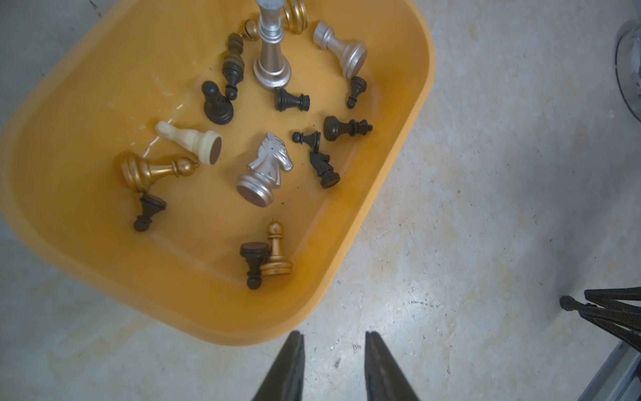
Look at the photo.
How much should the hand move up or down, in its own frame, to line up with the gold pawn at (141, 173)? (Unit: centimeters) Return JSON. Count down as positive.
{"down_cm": -4.0}
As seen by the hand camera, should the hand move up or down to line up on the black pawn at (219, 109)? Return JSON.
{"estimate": "up"}
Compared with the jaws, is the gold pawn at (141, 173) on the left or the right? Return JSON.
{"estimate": "left"}
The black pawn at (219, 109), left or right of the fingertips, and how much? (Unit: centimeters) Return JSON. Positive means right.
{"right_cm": -8.1}
